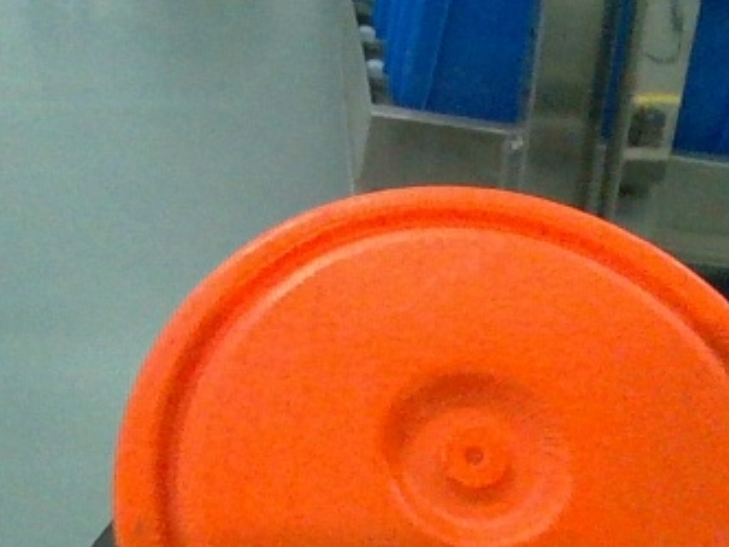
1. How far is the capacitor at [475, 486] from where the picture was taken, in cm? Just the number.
6.4
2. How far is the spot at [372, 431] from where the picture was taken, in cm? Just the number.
6.4
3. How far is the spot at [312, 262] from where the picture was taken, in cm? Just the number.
6.7
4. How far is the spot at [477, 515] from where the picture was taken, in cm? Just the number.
6.4
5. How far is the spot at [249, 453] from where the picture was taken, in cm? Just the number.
6.4
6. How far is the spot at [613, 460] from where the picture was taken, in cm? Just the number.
6.5
